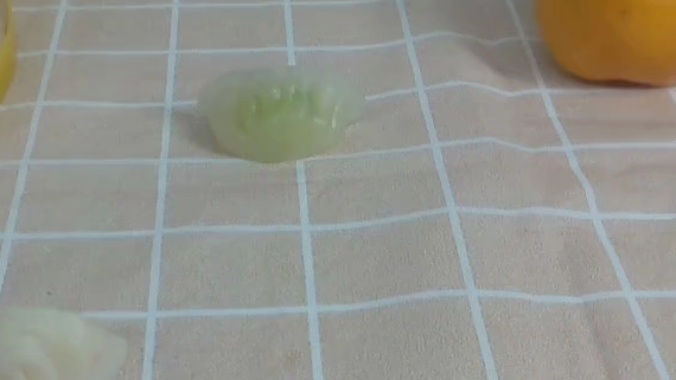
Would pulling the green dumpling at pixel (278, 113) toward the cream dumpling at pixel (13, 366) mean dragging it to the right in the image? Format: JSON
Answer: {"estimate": "no"}
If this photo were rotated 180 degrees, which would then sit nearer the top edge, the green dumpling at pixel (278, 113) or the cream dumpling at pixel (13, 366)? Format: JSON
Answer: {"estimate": "the cream dumpling"}
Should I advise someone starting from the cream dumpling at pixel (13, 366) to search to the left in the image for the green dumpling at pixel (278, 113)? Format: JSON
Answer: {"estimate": "no"}
